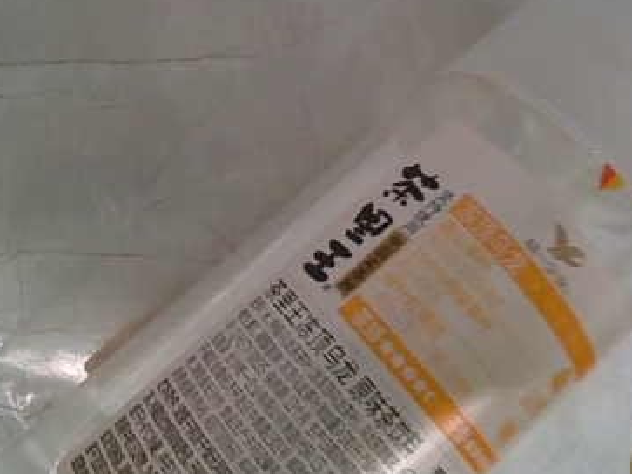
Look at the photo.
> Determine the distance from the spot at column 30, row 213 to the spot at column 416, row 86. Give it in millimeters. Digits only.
85
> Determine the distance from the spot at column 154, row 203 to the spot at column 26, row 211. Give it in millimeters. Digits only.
24
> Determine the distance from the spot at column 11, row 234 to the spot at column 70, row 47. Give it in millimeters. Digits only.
38
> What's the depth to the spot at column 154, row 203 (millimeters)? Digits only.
137
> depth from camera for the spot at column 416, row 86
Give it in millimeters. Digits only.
149
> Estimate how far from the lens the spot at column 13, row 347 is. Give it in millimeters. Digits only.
135
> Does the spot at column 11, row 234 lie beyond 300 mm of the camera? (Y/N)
N
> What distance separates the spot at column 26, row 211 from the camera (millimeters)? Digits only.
129
